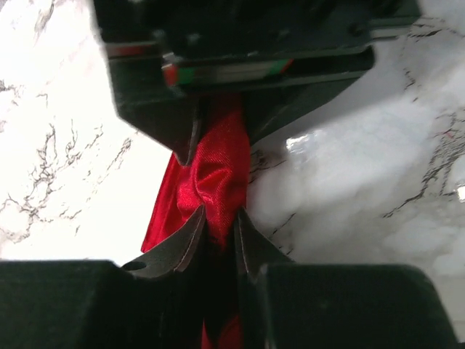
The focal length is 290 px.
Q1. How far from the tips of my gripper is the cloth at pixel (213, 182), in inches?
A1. 1.2

